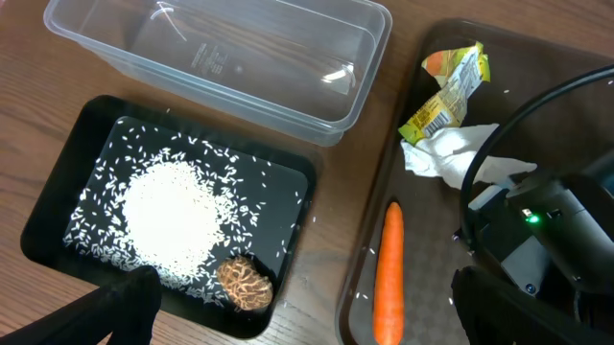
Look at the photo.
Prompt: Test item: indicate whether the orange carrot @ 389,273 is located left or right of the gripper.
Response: right

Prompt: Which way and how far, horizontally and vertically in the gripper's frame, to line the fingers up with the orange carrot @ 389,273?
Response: right by 8.1 centimeters; down by 15.8 centimeters

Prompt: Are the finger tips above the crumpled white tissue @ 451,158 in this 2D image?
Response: no

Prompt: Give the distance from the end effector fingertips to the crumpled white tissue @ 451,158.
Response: 27.7 centimeters

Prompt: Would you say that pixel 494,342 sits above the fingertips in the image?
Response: no

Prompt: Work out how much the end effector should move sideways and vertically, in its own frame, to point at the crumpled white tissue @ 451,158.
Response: right by 14.8 centimeters; down by 5.7 centimeters

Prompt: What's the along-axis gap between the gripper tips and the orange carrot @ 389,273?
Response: 16.8 centimeters

